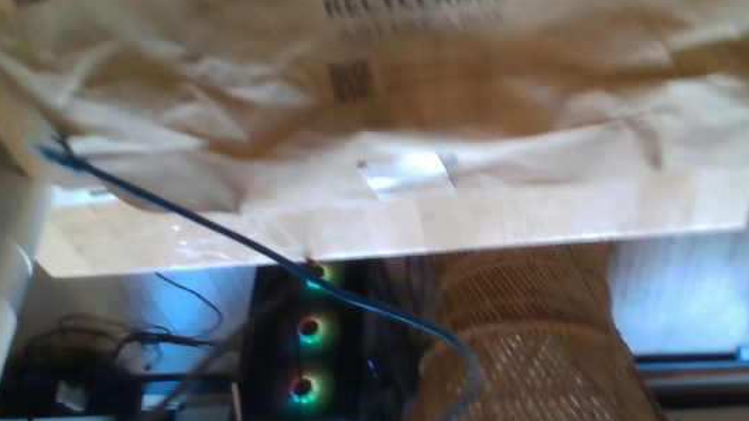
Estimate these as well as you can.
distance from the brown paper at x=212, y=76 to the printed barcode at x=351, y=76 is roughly 7.6 centimetres
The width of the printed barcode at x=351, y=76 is 2.2 centimetres.
